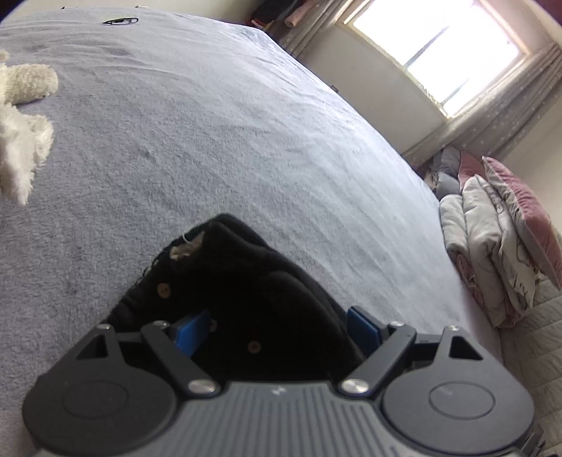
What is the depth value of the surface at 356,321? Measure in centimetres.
12.4 cm
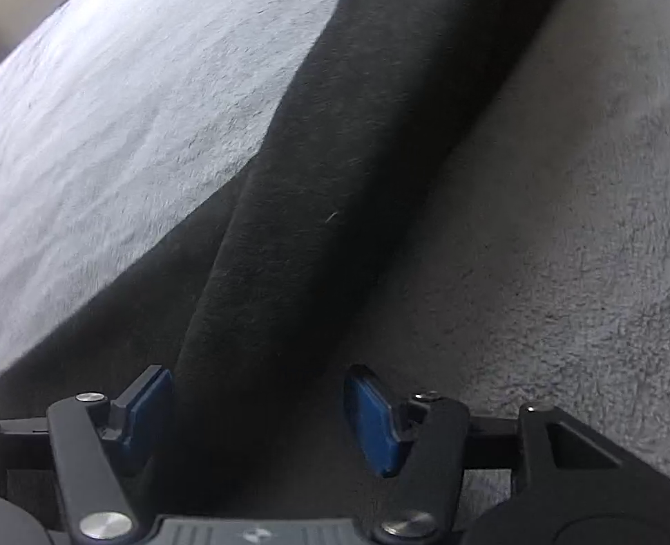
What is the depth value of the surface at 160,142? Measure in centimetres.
33.7 cm
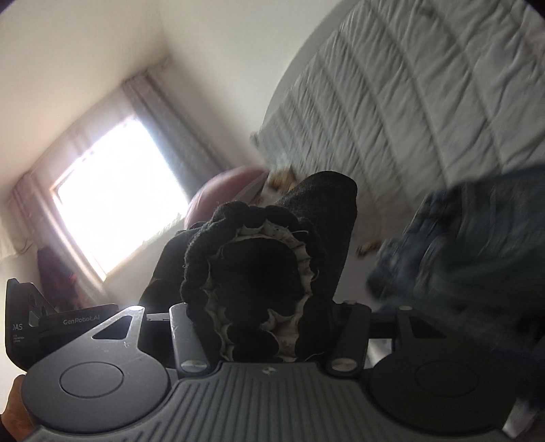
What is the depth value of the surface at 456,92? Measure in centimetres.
29.9 cm
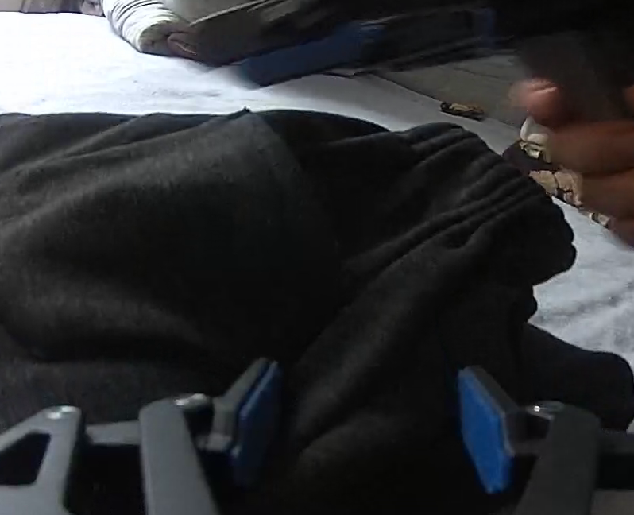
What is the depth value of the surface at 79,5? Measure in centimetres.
218.3 cm
